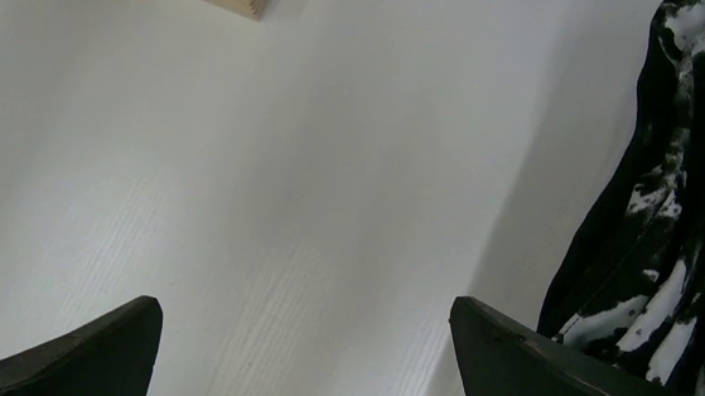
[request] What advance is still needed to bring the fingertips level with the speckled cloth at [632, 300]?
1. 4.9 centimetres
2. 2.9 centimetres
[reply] 1.
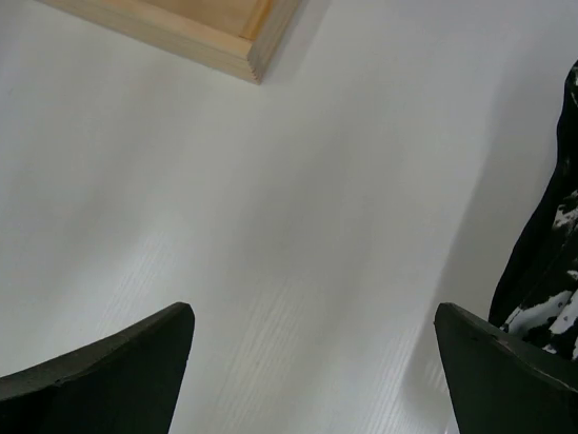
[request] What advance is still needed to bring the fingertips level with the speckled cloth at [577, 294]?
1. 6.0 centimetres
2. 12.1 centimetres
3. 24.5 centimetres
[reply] 1.
